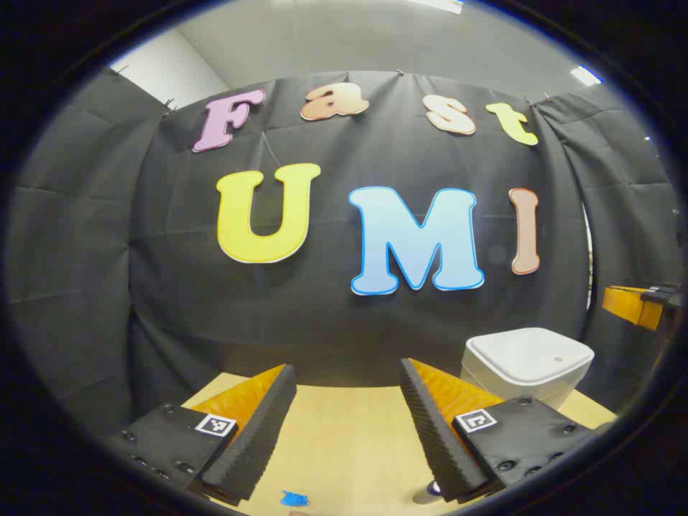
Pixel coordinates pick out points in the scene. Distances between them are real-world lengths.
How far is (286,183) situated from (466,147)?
603 mm

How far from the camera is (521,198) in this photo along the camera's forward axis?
0.55m

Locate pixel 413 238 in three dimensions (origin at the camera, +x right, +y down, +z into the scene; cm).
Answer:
(18.1, -5.9, 57.9)

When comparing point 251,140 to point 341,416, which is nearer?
point 341,416

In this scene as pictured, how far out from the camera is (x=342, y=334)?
2.103ft

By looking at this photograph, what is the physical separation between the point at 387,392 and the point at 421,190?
2.333ft

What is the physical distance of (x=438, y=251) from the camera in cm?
58.0

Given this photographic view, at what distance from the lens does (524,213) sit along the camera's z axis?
54.4 centimetres

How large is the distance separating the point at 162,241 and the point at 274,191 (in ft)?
1.70

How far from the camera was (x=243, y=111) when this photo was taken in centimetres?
70.8

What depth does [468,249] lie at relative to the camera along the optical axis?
1.869ft

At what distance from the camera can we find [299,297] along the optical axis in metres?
0.65

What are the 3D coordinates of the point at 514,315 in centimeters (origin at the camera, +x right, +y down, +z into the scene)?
(54.0, 20.2, 55.5)

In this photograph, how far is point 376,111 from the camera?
626 mm

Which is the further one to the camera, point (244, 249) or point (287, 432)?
point (244, 249)

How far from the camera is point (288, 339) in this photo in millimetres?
650

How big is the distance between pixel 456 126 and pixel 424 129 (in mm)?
123

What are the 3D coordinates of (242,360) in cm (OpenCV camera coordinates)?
(-34.3, 39.0, 64.6)

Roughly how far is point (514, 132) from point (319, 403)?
1313 millimetres

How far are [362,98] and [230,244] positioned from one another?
748 mm

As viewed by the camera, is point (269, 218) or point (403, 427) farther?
point (269, 218)
